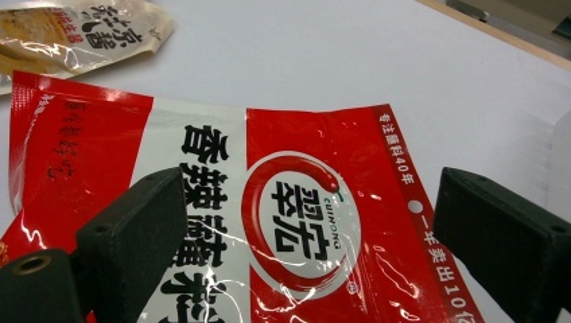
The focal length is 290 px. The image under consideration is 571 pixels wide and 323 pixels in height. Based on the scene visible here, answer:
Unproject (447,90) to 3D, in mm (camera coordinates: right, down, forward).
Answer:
(143, -62, 256)

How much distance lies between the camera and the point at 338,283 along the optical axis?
137mm

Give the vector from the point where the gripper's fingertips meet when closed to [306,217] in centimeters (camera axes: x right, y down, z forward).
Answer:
(0.3, 2.3, 4.3)

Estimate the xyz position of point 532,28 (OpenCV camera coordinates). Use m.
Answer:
(0.938, -0.501, 1.102)

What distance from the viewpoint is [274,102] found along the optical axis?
0.680 feet

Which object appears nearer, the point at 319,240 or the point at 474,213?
the point at 474,213

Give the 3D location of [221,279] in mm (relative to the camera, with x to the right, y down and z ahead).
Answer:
(-28, 52, 129)

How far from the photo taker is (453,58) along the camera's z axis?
290 millimetres

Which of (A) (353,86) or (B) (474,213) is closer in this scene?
(B) (474,213)

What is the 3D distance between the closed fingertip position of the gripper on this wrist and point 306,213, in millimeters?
50

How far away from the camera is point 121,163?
0.454 feet

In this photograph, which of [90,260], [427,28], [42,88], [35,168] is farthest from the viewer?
[427,28]

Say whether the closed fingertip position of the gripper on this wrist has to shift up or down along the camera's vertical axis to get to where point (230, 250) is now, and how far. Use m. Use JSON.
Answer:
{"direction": "down", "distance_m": 0.036}

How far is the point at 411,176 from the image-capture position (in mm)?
175

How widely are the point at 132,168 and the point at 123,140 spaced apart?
17 millimetres

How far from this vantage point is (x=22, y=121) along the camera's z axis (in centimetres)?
14.2

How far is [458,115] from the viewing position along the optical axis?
0.778 ft

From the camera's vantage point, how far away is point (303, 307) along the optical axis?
0.129 m

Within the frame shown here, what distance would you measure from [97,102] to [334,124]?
14.2cm

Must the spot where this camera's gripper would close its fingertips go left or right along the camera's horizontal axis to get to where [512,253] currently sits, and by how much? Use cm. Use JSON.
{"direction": "right", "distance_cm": 4.5}

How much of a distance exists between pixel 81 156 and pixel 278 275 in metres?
0.104

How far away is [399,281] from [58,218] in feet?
0.491

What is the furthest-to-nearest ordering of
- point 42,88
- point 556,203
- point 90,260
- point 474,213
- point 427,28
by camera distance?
1. point 427,28
2. point 556,203
3. point 42,88
4. point 474,213
5. point 90,260

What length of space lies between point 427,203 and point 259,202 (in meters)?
0.095

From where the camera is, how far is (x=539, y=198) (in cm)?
19.8

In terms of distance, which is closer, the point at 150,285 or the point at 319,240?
the point at 150,285

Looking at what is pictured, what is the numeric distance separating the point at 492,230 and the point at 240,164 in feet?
0.409
